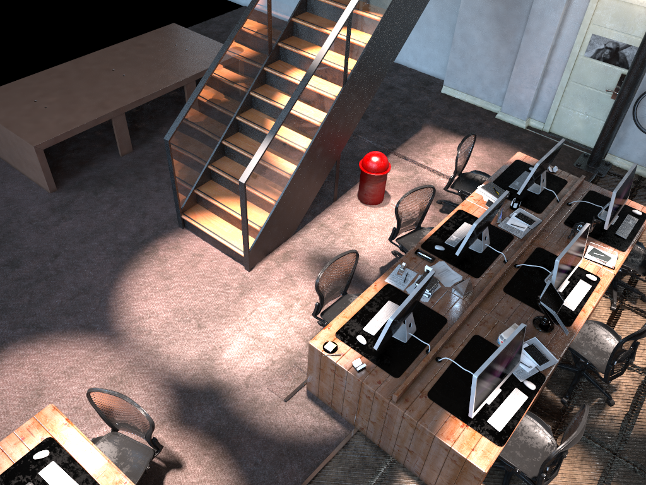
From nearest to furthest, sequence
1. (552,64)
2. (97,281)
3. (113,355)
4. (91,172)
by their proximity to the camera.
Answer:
1. (113,355)
2. (97,281)
3. (91,172)
4. (552,64)

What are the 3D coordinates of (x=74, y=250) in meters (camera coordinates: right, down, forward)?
(-2.92, 0.09, 6.58)

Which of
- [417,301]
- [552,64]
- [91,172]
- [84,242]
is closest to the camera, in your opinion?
[417,301]

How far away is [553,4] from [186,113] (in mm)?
5412

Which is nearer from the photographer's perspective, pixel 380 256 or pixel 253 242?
pixel 253 242

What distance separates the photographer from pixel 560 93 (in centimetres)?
857

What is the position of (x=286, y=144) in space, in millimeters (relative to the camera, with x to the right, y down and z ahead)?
(-391, -1038, 5920)

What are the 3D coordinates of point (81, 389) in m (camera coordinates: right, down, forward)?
(-2.26, 1.38, 5.25)

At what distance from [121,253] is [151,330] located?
4.12 feet

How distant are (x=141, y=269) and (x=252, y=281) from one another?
129cm

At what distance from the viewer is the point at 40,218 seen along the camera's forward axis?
694 cm

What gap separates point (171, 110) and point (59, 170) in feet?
6.79

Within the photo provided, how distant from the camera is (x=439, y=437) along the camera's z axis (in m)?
4.29

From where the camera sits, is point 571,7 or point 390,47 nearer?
point 390,47

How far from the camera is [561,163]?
8.40 metres

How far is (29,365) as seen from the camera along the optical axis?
213 inches

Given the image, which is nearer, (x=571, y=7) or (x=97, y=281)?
(x=97, y=281)

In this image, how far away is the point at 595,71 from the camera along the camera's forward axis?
26.6 ft

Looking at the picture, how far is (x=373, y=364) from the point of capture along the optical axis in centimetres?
475

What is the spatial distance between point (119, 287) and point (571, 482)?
4.86 metres

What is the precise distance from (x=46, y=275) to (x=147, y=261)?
3.58 feet

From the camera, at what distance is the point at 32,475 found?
3.92 meters

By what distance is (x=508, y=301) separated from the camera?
210 inches
